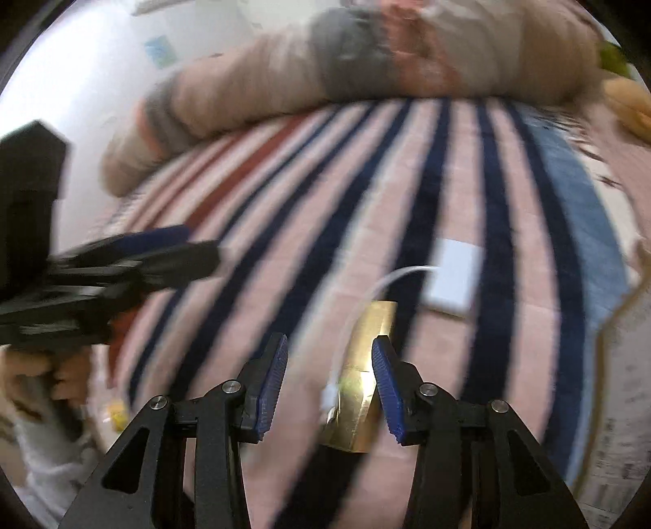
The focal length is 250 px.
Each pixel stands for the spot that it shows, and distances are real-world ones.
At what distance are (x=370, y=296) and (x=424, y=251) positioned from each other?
54mm

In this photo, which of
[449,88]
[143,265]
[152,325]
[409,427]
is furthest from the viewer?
[449,88]

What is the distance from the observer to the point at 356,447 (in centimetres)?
11.0

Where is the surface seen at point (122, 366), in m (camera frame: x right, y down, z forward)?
(-0.232, 0.101, 0.203)

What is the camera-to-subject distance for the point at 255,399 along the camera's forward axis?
0.07 m

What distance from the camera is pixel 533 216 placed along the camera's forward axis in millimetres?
156

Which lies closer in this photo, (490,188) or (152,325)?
(490,188)

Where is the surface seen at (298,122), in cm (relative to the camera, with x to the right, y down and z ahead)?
(-5.3, -31.4, 43.6)

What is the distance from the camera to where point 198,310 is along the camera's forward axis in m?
0.21

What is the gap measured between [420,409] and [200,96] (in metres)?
0.70

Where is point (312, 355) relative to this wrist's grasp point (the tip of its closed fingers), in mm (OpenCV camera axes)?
(-9, 13, 26)

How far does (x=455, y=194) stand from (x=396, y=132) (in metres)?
0.17

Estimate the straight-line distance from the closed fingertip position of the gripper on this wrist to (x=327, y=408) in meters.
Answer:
0.04

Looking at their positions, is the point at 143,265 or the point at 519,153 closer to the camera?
the point at 143,265

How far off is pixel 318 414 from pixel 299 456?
29mm

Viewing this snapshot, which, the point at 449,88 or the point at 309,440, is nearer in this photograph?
the point at 309,440

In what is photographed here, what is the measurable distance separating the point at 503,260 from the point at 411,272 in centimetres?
7.2

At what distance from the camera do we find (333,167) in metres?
0.28

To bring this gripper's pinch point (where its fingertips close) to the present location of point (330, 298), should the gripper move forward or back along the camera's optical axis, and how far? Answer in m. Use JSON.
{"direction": "forward", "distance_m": 0.047}

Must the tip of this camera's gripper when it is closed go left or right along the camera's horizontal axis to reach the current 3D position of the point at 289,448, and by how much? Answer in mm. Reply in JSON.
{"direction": "left", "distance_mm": 22}

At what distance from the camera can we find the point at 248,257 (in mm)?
229

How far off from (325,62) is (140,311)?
0.51 metres

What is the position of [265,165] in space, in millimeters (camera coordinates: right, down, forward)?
(-91, -169, 345)

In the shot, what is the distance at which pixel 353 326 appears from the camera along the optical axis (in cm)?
15.7

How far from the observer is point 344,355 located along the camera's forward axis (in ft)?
0.49

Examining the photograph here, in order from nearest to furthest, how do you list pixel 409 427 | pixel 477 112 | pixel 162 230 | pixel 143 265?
pixel 409 427 < pixel 143 265 < pixel 162 230 < pixel 477 112

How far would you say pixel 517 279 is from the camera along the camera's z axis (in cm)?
13.5
